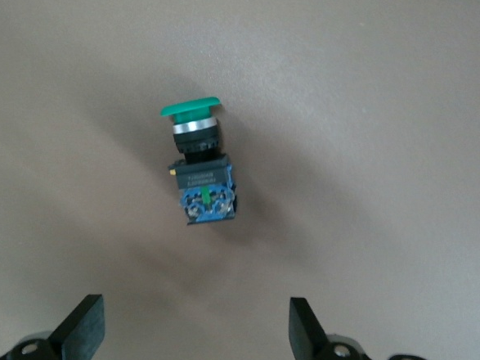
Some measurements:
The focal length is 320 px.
Could you estimate how far the button located at (199, 167) is from the fingertips of the gripper, in mm?
=> Around 81 mm to the button located at (199, 167).
